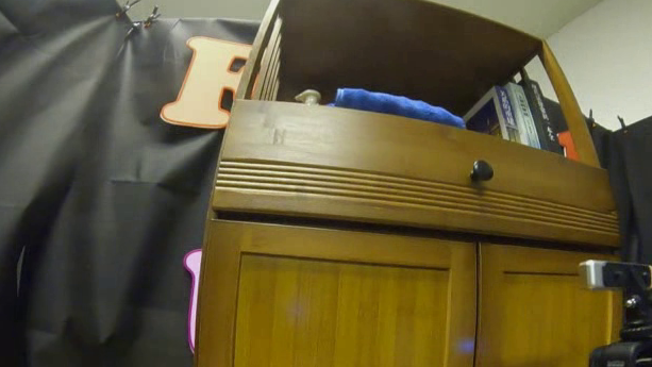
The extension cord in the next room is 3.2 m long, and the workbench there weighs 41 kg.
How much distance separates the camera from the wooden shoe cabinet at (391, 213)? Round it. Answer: 32 centimeters.
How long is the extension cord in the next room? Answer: The extension cord is 3.2 m long.
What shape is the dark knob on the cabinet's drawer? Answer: The knob is round.
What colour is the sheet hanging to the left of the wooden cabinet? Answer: Black
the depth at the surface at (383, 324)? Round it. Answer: About 28 centimeters from the camera.
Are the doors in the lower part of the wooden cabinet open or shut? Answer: Shut
